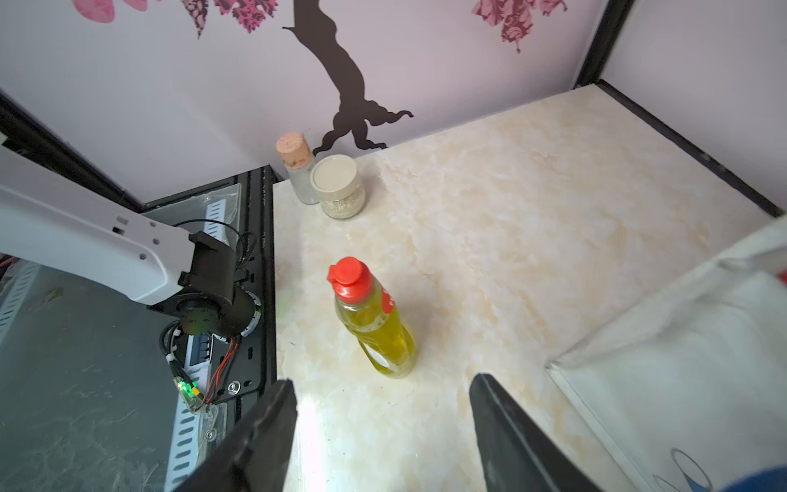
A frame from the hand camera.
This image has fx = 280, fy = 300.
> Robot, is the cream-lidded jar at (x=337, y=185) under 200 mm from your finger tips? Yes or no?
No.
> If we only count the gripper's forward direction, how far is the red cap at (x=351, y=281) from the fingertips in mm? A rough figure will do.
96
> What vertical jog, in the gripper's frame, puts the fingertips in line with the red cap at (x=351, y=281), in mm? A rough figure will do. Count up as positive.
-23
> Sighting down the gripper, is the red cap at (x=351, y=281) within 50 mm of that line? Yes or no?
Yes.
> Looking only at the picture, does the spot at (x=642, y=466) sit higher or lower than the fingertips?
Lower.
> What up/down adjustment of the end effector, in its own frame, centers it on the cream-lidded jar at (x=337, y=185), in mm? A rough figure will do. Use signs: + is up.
-38
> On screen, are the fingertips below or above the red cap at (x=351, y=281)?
Below.
